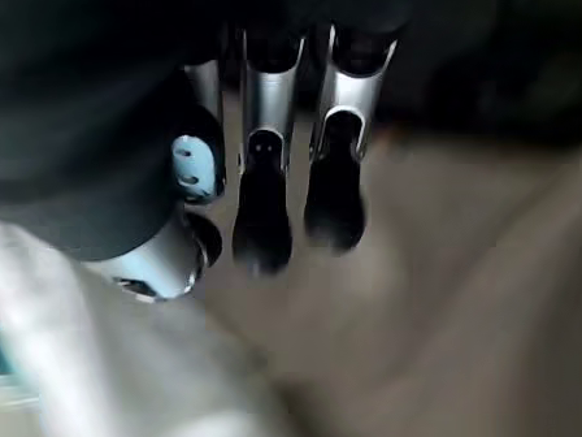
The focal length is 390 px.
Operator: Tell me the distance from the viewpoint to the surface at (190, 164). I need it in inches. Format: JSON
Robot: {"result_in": 3.5}
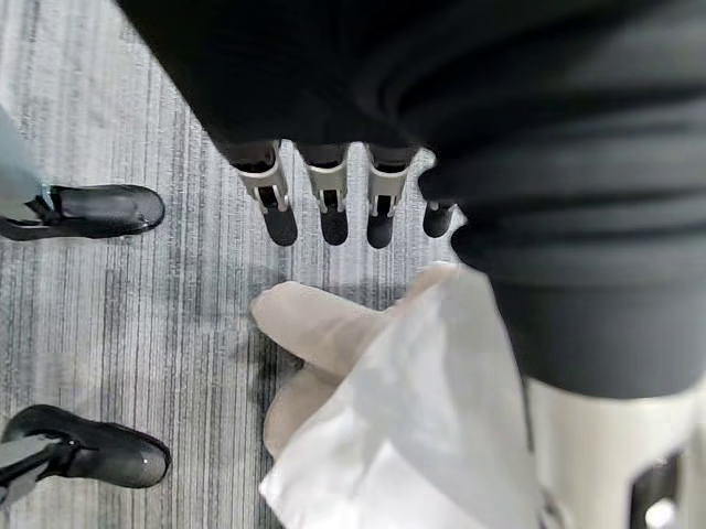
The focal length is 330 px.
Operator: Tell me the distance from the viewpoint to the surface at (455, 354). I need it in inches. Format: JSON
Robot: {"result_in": 6.6}
